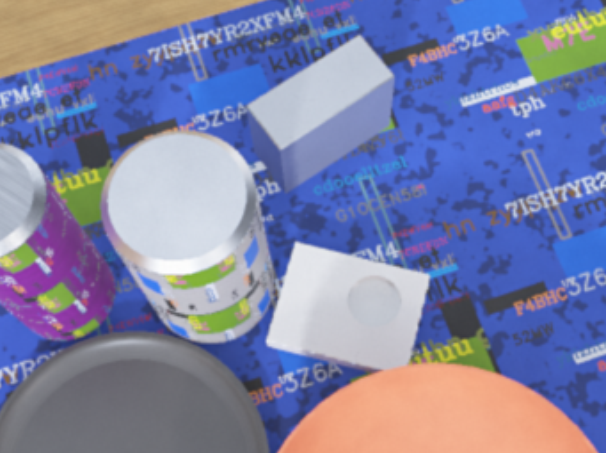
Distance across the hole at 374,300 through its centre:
0.03 m
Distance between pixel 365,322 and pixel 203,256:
0.14 m
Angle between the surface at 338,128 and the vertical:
0°
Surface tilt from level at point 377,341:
0°
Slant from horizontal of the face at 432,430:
36°
